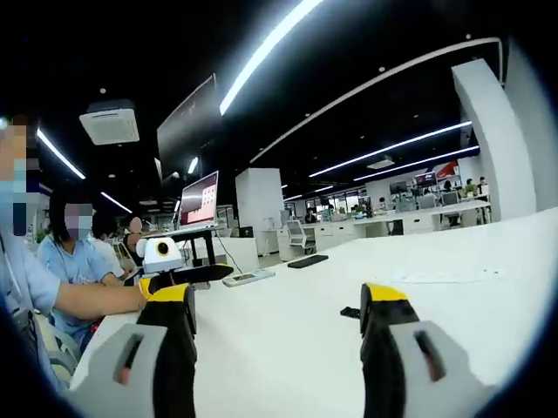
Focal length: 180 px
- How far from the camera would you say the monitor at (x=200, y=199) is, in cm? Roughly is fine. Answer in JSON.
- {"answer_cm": 85}
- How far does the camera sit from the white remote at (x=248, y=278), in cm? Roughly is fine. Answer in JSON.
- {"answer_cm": 52}
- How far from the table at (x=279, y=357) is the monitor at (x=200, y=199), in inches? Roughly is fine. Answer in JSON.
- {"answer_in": 32}
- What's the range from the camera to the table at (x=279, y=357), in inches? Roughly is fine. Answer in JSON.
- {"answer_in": 7}
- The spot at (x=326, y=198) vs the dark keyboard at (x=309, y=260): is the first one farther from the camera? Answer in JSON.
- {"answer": true}
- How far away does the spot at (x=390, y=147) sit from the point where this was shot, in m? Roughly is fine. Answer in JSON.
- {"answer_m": 4.20}
